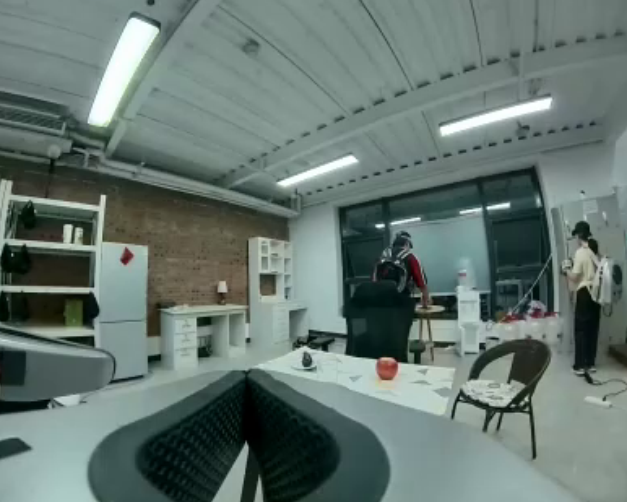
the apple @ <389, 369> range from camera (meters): 0.83
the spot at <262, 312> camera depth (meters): 4.03
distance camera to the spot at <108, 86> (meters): 1.16
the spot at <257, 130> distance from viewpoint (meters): 2.76
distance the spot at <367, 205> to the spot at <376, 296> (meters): 3.38
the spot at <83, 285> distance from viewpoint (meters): 2.06
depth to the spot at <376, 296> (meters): 1.80
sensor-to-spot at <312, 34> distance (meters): 1.56
